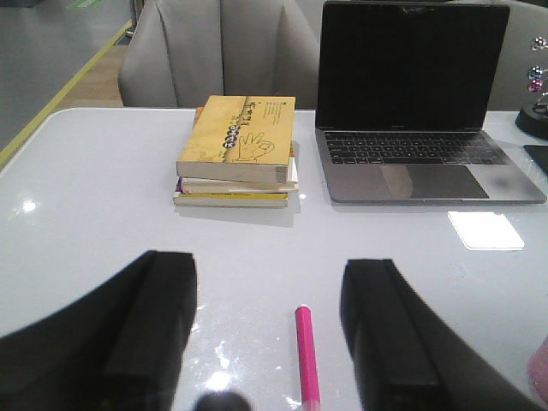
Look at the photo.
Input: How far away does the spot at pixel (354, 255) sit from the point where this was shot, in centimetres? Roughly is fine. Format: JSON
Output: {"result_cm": 50}
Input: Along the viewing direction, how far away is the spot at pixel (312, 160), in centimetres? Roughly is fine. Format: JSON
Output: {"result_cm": 67}
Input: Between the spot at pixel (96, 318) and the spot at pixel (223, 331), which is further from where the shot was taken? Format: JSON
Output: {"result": "spot at pixel (223, 331)"}
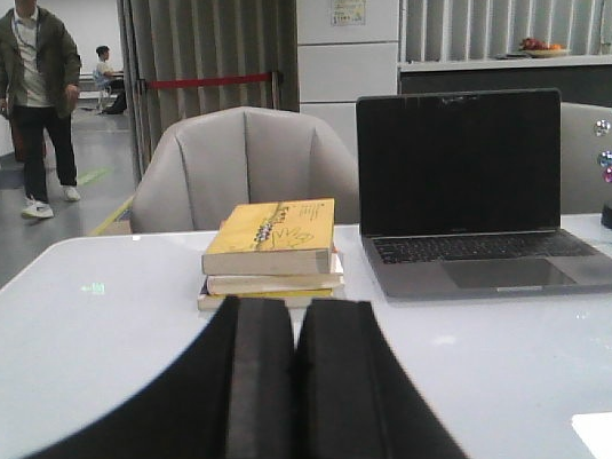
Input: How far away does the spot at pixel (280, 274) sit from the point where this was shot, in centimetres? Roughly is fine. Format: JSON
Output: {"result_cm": 63}
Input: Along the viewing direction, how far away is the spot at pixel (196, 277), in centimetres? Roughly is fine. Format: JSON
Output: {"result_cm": 74}
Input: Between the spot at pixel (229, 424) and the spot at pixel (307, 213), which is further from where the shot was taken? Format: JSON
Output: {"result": "spot at pixel (307, 213)"}
